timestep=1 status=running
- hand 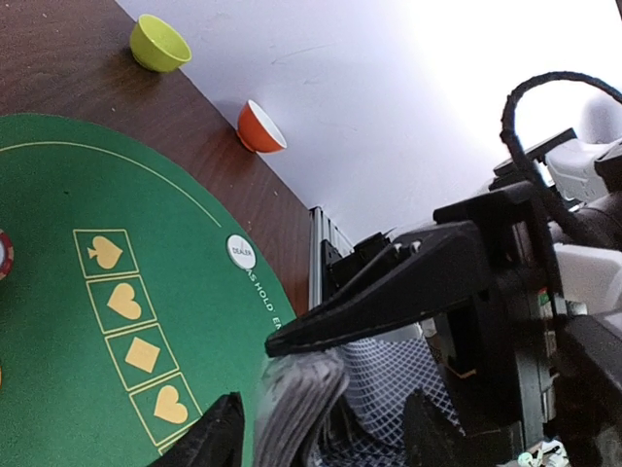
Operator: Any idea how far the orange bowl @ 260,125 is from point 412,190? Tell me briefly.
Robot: Straight-line distance, the orange bowl @ 260,125 to point 412,190: 37.7 cm.
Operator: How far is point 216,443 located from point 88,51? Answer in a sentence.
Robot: The estimated distance from point 88,51 to point 216,443 is 47.2 cm.
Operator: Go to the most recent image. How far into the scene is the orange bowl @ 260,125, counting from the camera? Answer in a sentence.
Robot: The camera is separated from the orange bowl @ 260,125 by 53.3 cm.
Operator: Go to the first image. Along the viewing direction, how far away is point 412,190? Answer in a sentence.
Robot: The z-distance from the camera to point 412,190 is 72.7 cm.
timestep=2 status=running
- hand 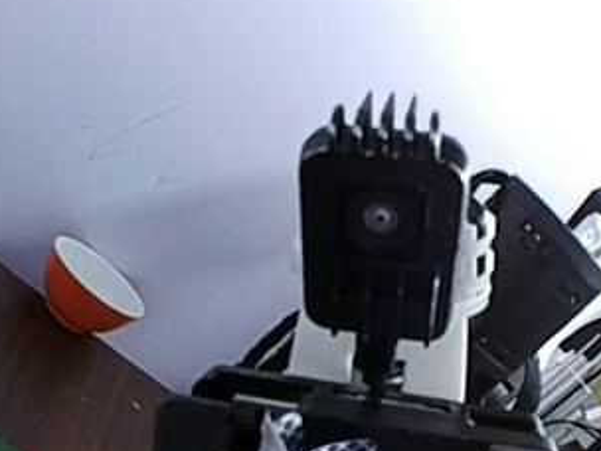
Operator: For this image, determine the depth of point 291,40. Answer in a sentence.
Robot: Relative to the camera, point 291,40 sits at a depth of 65.1 cm.
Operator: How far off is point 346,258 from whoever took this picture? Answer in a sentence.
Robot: From the viewpoint of this photo, point 346,258 is 15.6 cm away.
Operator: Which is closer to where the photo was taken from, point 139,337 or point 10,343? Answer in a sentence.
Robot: From the camera's viewpoint, the closer of point 139,337 and point 10,343 is point 10,343.
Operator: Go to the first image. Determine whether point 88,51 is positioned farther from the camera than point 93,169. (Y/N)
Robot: Y
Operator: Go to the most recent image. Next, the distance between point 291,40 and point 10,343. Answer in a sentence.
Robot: A straight line from point 291,40 to point 10,343 would be 39.3 cm long.
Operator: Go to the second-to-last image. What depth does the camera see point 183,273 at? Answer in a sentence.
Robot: The z-distance from the camera to point 183,273 is 30.2 cm.
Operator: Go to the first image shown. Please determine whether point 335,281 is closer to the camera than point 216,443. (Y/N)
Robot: N
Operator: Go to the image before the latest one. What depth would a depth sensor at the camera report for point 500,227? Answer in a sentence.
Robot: From the lens, point 500,227 is about 9.7 cm away.
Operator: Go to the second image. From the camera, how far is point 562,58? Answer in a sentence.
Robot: Along the camera's viewing axis, point 562,58 is 68.2 cm out.
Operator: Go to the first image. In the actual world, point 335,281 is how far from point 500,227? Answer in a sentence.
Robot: The vector from point 335,281 to point 500,227 has a length of 48.7 cm.
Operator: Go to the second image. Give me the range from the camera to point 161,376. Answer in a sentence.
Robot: The distance between the lens and point 161,376 is 73.6 cm.
